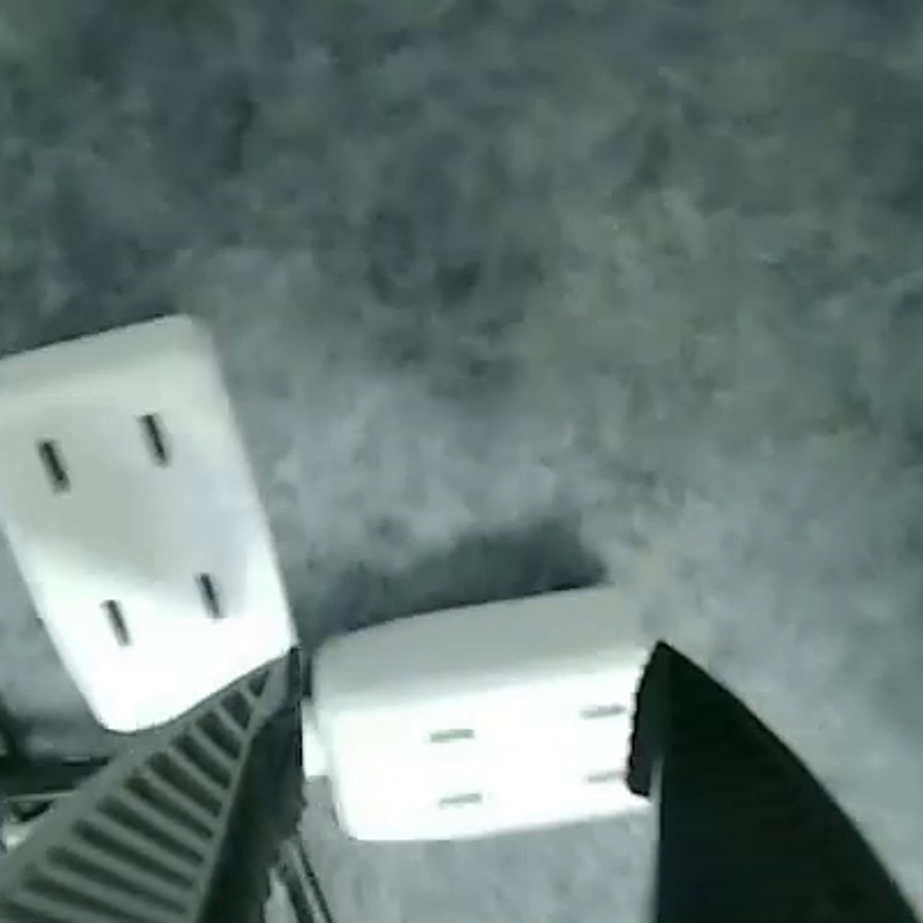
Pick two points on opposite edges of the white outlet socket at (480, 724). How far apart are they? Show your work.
True size ≈ 3.8 cm
Opposite edges: (463, 608), (498, 834)
Size in pixels = √((498 − 463)² + (834 − 608)²) = 229 px
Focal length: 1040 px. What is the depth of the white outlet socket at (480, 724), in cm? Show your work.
Distance from the camera = focal length × true size / size in pixels = 1040 × 3.8 / 229 = 17.3 cm
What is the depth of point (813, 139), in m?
0.141
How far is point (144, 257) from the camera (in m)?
0.135
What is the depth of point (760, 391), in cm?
15.6
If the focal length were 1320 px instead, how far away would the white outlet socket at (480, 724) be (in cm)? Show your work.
Distance from the camera = focal length × true size / size in pixels = 1320 × 3.8 / 229 = 21.9 cm
